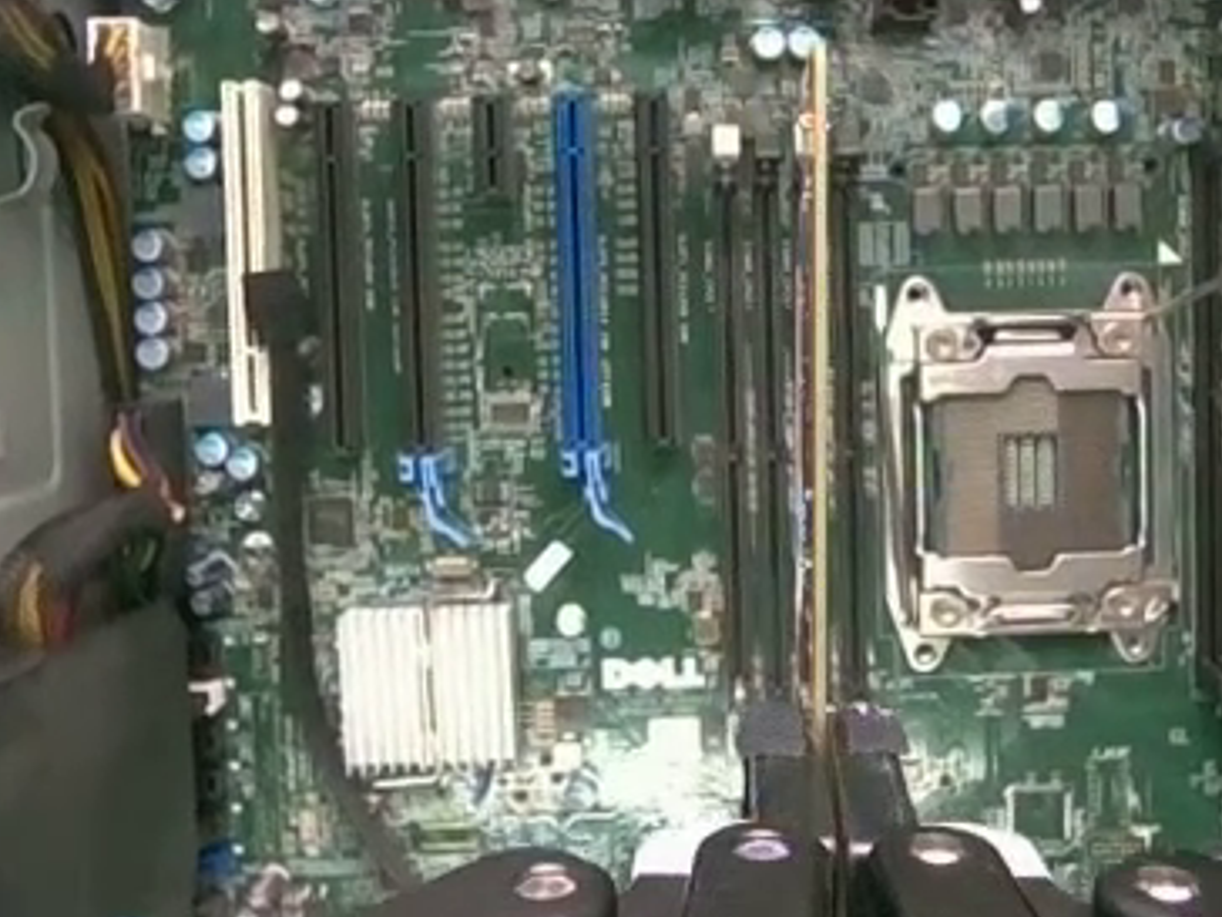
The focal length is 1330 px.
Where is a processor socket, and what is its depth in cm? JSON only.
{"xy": [1025, 458], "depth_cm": 34.8}
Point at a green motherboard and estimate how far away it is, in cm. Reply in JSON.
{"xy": [1099, 105], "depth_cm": 34.0}
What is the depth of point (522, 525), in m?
0.348
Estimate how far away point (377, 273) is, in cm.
34.5
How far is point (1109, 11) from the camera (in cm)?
34.7
